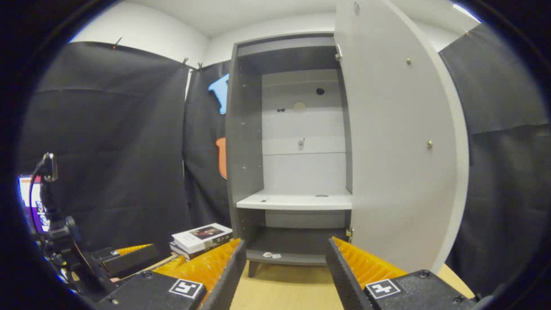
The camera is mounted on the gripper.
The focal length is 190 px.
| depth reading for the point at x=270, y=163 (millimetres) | 717 |
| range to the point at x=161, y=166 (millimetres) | 905 |
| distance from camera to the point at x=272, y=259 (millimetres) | 459 |
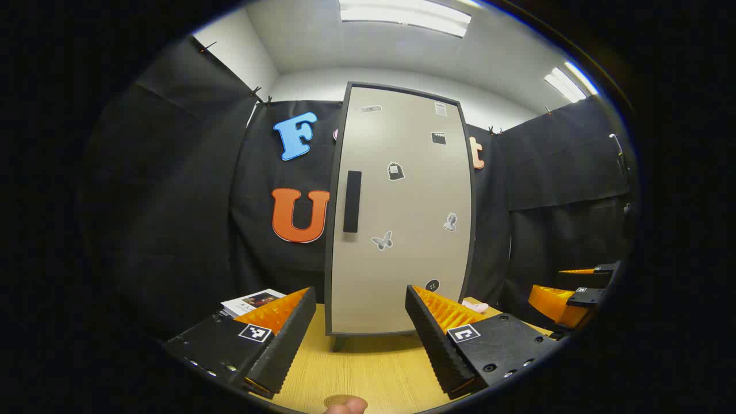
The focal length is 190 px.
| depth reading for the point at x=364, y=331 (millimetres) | 379 |
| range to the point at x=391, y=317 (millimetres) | 388 |
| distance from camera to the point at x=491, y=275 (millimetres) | 960 |
